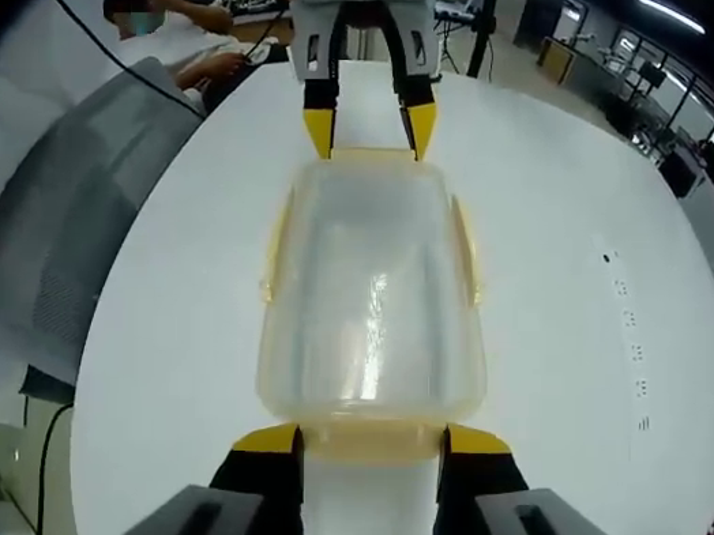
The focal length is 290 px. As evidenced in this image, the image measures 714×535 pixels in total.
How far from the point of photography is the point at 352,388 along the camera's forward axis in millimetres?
165

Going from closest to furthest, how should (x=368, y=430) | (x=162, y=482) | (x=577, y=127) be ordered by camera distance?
(x=368, y=430), (x=162, y=482), (x=577, y=127)

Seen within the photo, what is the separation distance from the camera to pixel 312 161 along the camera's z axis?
1.049ft

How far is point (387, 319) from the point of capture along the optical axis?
192 millimetres

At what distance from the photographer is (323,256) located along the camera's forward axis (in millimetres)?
224

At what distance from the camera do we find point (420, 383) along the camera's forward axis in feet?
0.545

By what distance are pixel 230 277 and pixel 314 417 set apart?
144 millimetres

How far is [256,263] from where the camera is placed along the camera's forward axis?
0.245 m

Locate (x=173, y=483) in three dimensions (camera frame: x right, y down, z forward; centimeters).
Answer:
(-14.6, 16.4, 14.0)

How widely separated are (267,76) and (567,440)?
733 millimetres

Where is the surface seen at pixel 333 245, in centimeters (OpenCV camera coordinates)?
(-1.9, -1.7, 23.0)

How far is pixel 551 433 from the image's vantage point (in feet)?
0.544

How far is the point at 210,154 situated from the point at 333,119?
0.245m

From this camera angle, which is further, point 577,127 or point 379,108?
point 577,127

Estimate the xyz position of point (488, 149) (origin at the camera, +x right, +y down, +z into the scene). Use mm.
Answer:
(185, -172, 354)

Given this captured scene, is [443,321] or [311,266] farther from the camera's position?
[311,266]

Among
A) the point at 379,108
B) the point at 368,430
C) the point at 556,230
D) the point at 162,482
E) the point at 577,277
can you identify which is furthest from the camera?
the point at 379,108

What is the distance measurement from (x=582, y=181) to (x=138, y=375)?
0.624 m

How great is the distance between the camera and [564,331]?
214 mm

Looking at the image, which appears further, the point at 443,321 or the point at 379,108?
the point at 379,108

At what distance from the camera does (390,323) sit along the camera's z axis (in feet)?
0.624

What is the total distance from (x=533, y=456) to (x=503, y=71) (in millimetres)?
3798

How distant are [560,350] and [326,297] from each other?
0.213m
